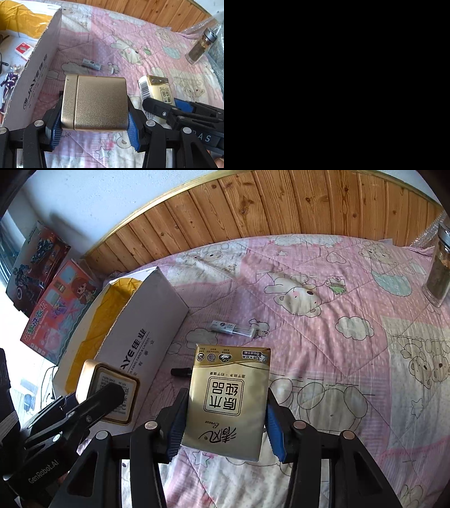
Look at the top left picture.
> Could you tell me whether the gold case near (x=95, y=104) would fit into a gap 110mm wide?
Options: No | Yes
Yes
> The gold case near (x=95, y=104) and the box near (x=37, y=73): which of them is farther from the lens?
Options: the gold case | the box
the box
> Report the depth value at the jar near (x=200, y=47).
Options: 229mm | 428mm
428mm
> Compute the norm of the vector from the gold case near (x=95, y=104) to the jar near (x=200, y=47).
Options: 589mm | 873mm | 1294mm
589mm
